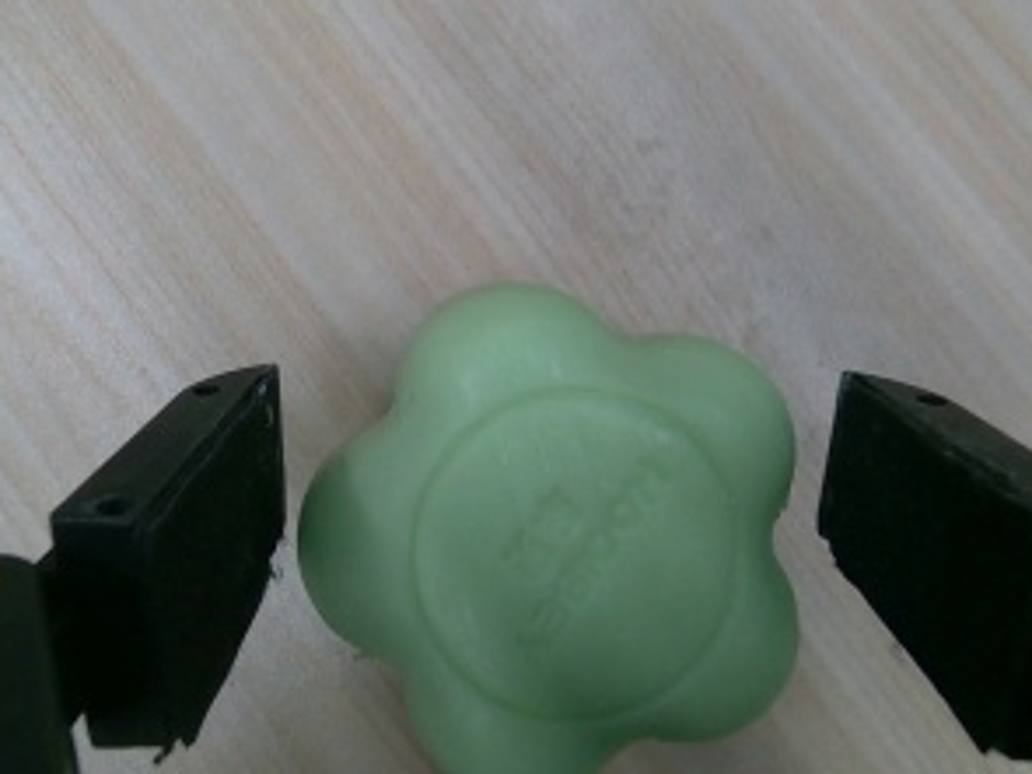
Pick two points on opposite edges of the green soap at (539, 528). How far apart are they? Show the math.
True size ≈ 5.8 cm
Endpoints: (302, 528), (771, 528)
Size in the image = 771 - 302 = 469 px
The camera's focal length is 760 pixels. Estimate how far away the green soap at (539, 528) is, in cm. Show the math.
Depth = focal length × true size / size in the image = 760 × 5.8 / 469 = 9.4 cm
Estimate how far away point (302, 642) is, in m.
0.123
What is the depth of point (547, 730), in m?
0.089
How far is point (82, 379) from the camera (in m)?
0.121
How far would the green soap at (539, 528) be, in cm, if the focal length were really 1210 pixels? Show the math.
Depth = focal length × true size / size in the image = 1210 × 5.8 / 469 = 15.0 cm
